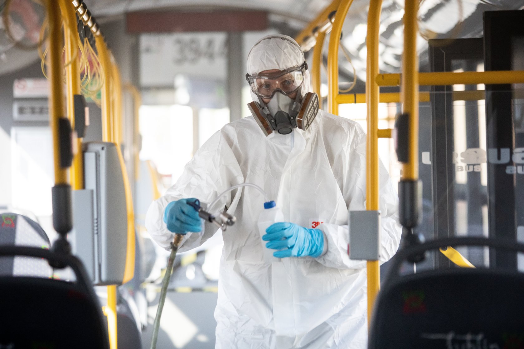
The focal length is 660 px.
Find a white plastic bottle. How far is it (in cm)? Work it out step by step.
Position in the image: (265, 223)
Endpoints: (267, 262), (270, 201)
Span in the image = √((270 − 267)² + (262 − 201)²) = 61 px
Real span ≈ 16.6 cm
Distance = focal length × real span ÷ span in the image = 660 × 16.6 ÷ 61 = 179.6 cm
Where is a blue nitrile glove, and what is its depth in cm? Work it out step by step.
Position in the image: (294, 240)
Endpoints: (262, 236), (323, 245)
Span in the image = √((323 − 262)² + (245 − 236)²) = 62 px
Real span ≈ 16.4 cm
Distance = focal length × real span ÷ span in the image = 660 × 16.4 ÷ 62 = 174.6 cm
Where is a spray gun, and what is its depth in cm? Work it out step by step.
Position in the image: (212, 218)
Endpoints: (187, 203), (232, 224)
Span in the image = √((232 − 187)² + (224 − 203)²) = 50 px
Real span ≈ 13.2 cm
Distance = focal length × real span ÷ span in the image = 660 × 13.2 ÷ 50 = 174.2 cm
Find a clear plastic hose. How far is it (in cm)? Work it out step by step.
Position in the image: (234, 188)
Endpoints: (209, 204), (261, 188)
Span in the image = √((261 − 209)² + (204 − 188)²) = 54 px
Real span ≈ 15.0 cm
Distance = focal length × real span ÷ span in the image = 660 × 15.0 ÷ 54 = 183.3 cm
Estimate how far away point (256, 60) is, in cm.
195.0
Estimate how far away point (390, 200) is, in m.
1.839
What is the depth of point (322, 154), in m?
1.919
